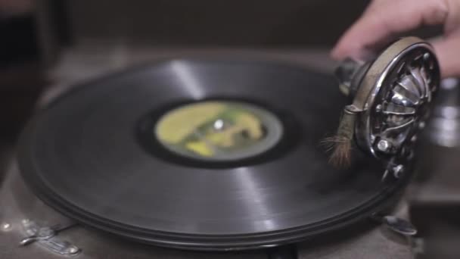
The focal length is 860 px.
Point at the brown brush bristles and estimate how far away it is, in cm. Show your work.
Location: (338, 151)
Edge pixels: (332, 136), (345, 166)
Span in pixels = √((345 − 332)² + (166 − 136)²) = 33 px
Physical span ≈ 1.9 cm
Distance = focal length × physical span / span in pixels = 860 × 1.9 / 33 = 49.5 cm
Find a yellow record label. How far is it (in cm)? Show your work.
Location: (219, 130)
Edge pixels: (155, 130), (281, 130)
Span in pixels = 281 − 155 = 126 px
Physical span ≈ 8.5 cm
Distance = focal length × physical span / span in pixels = 860 × 8.5 / 126 = 58.0 cm
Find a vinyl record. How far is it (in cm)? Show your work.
Location: (200, 157)
Edge pixels: (21, 148), (402, 178)
Span in pixels = √((402 − 21)² + (178 − 148)²) = 382 px
Physical span ≈ 23.3 cm
Distance = focal length × physical span / span in pixels = 860 × 23.3 / 382 = 52.5 cm
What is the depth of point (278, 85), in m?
0.618
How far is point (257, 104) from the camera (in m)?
0.605
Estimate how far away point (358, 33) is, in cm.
52.4
